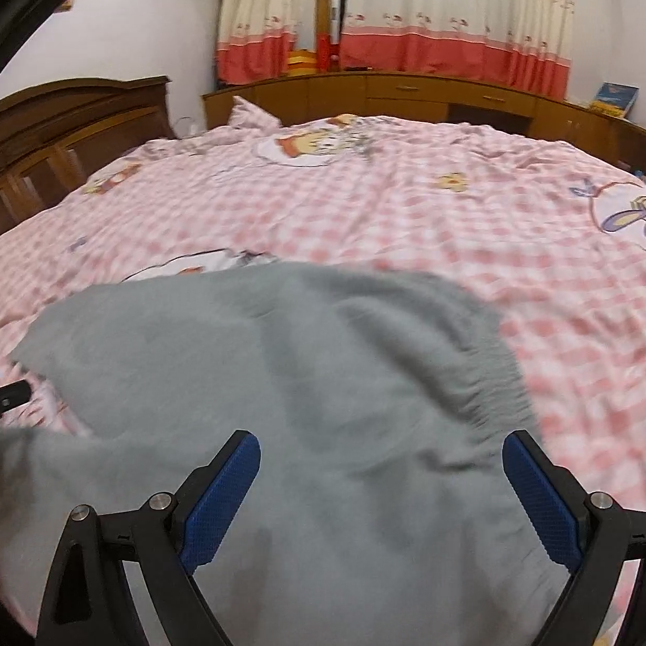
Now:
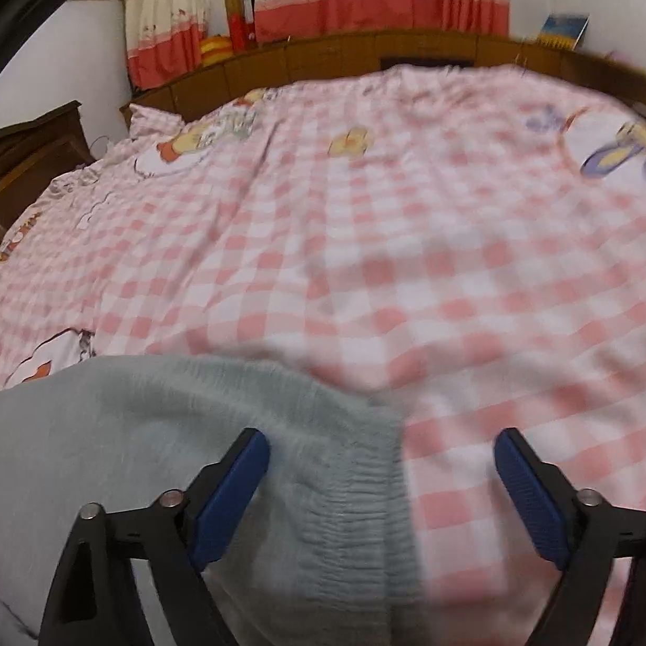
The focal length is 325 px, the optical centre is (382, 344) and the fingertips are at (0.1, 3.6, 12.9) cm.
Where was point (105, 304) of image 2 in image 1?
[282, 235]
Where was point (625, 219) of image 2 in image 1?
[622, 256]
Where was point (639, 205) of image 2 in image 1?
[634, 248]
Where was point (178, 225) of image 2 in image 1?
[336, 203]
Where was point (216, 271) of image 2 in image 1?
[379, 237]
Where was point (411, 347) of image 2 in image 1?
[503, 290]
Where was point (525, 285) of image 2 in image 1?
[559, 278]
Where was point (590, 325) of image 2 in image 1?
[592, 300]
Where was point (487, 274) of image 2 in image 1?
[539, 270]
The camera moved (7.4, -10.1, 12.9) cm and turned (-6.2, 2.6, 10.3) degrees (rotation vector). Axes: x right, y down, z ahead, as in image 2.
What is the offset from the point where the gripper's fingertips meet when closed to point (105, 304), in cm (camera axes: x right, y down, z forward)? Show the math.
Same point in image 1: (282, 235)
Lens distortion: too large to triangulate
Depth by eye ~ 19.5 cm
Right of the camera ~ -23.1 cm
Down from the camera ~ -3.4 cm
From the fingertips = (right, down, depth) - fingertips = (-23.1, -3.4, 19.5) - (0.1, 3.6, 12.9) = (-23.2, -7.0, 6.6) cm
Between the fingers? no
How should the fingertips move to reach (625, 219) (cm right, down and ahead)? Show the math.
Same point in image 1: (622, 256)
Lens distortion: too large to triangulate
Depth by eye ~ 18.8 cm
Right of the camera ~ 19.2 cm
Down from the camera ~ -9.9 cm
From the fingertips = (right, down, depth) - fingertips = (19.2, -9.9, 18.8) - (0.1, 3.6, 12.9) = (19.1, -13.5, 5.9) cm
Between the fingers? no
